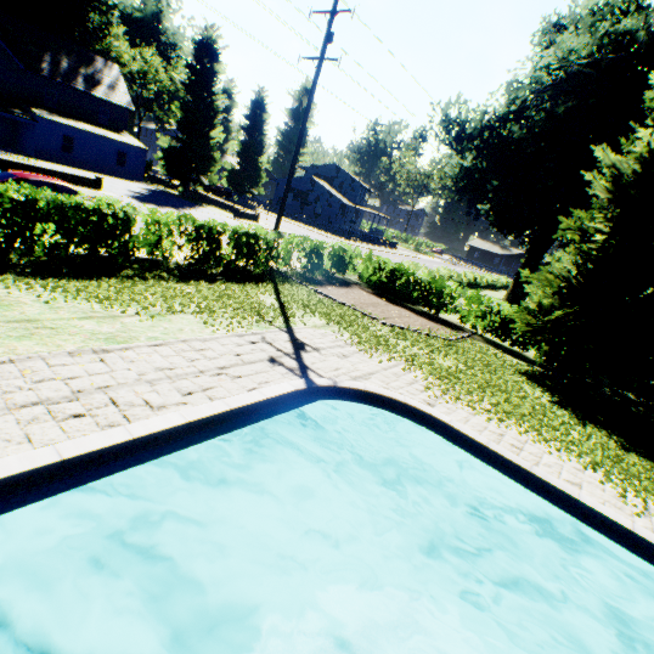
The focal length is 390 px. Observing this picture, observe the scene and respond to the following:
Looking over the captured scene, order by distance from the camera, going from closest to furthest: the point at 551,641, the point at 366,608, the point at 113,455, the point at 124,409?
the point at 113,455 → the point at 124,409 → the point at 366,608 → the point at 551,641

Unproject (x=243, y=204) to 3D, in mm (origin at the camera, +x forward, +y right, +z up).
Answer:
(55088, -11983, 17438)

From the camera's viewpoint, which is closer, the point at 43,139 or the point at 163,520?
the point at 163,520

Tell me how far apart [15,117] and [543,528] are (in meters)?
44.0

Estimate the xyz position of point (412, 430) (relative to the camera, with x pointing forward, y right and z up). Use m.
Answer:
(8.86, 1.91, -2.34)

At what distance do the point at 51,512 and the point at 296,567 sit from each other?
4626 millimetres

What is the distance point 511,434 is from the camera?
896 cm

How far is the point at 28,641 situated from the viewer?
5048 mm

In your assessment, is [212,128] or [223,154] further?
[223,154]

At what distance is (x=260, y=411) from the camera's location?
7.11 m

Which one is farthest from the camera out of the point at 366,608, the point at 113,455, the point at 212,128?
the point at 212,128

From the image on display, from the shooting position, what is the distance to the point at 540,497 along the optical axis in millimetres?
7545

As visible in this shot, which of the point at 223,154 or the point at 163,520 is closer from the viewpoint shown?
the point at 163,520

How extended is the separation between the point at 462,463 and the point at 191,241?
11.6m

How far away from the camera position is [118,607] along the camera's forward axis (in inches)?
230

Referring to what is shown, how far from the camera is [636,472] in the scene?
8983mm

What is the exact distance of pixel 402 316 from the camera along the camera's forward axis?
1729 cm

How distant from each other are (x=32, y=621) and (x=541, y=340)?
17751 mm

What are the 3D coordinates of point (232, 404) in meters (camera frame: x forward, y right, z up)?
(6.45, -1.59, -1.29)

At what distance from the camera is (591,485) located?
786cm

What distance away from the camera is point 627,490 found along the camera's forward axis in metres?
8.17

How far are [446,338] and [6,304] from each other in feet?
45.5

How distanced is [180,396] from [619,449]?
34.7 ft
